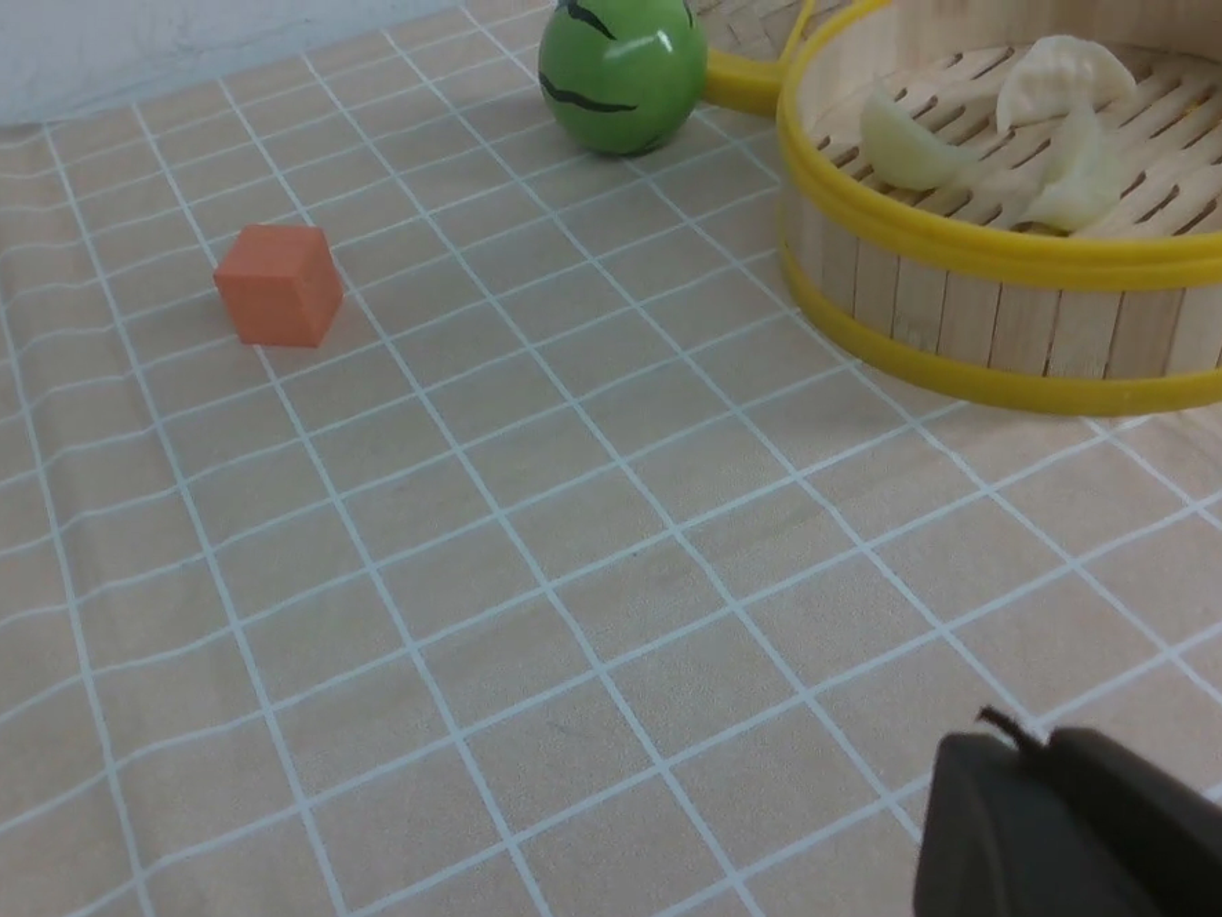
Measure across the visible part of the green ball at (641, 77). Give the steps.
Actual size ≈ 7.4 cm
Edges: (539, 77), (704, 77)
Size in pixels = 704 - 539 = 165 px
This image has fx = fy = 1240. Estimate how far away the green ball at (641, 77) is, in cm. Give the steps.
Distance from the camera = focal length × actual size / size in pixels = 1240 × 7.4 / 165 = 55.6 cm
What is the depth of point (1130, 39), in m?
0.522
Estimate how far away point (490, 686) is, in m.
0.384
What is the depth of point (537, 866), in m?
0.340
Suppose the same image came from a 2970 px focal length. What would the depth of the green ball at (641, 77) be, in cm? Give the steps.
Distance from the camera = focal length × actual size / size in pixels = 2970 × 7.4 / 165 = 133.2 cm
